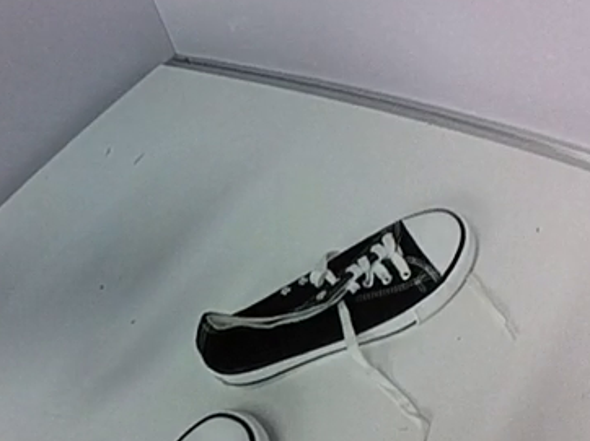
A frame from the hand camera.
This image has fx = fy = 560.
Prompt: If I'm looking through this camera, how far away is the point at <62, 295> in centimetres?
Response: 57.1 centimeters.

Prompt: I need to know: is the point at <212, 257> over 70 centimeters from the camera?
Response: No.

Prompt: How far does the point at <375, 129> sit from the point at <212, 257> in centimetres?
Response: 24.3 centimeters.

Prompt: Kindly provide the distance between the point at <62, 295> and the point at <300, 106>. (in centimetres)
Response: 37.1 centimeters.

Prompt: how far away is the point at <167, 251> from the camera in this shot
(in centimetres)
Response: 58.3 centimeters.

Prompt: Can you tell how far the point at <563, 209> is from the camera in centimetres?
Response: 50.9 centimeters.

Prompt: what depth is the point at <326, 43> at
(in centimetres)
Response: 71.5 centimeters.

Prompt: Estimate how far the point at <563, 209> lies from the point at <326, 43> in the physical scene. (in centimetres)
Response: 37.1 centimeters.

